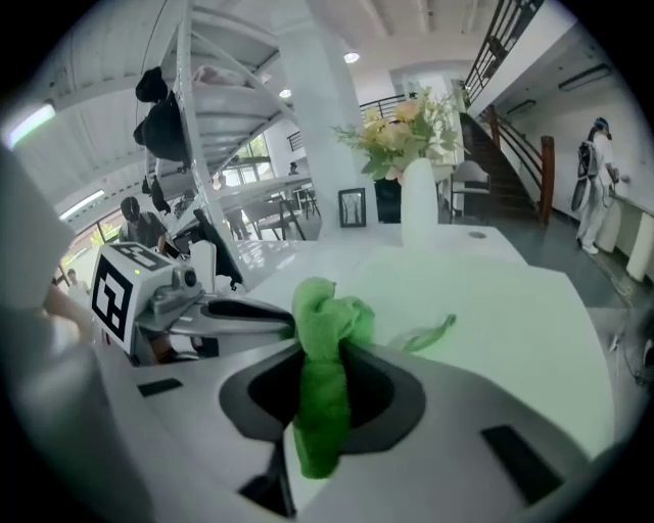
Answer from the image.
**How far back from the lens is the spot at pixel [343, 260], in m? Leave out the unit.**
0.387

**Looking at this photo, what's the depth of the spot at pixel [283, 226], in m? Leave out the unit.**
1.434

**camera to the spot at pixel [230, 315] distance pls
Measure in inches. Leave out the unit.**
5.8

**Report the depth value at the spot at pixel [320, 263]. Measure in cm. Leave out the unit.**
40.4

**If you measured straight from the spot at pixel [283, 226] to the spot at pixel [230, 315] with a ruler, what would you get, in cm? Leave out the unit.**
139.6

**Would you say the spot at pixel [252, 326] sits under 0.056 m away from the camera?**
no

